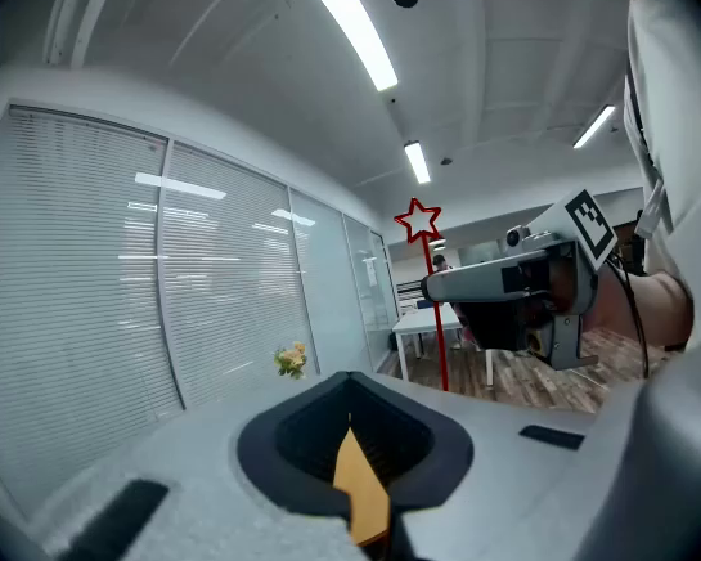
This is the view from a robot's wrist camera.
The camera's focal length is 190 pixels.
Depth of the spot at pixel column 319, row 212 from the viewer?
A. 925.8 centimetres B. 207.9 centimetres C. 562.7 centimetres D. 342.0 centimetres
B
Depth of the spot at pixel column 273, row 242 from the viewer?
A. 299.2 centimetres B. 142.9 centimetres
B
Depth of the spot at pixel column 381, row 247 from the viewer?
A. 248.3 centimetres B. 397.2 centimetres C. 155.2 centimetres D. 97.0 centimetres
B
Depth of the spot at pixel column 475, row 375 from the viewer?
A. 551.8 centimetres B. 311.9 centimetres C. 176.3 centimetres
C
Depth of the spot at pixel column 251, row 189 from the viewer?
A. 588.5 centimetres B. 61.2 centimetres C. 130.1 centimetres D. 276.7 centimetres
C
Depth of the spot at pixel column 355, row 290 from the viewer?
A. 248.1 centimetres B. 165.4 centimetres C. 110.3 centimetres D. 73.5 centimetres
A
